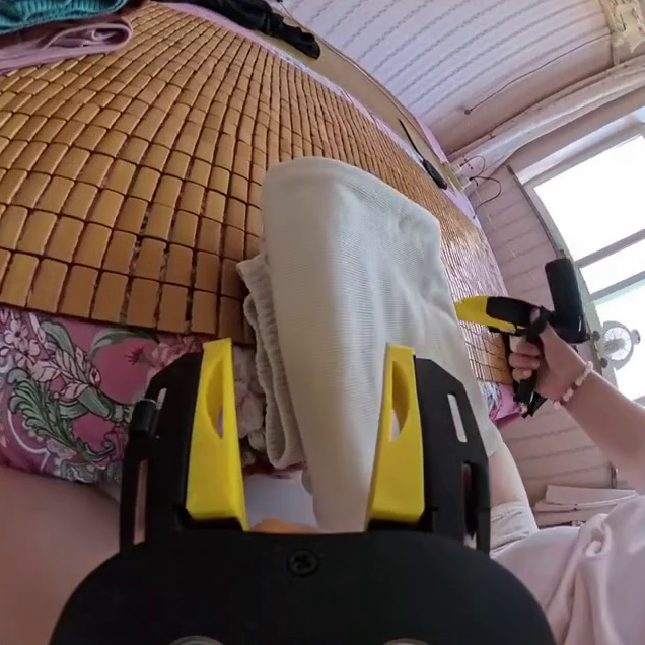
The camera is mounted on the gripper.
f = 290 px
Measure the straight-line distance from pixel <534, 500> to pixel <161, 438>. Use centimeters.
210.6 centimetres

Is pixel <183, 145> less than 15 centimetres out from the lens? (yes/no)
no

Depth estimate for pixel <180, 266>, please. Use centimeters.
21.4 centimetres

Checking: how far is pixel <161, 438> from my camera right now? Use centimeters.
7.0 centimetres

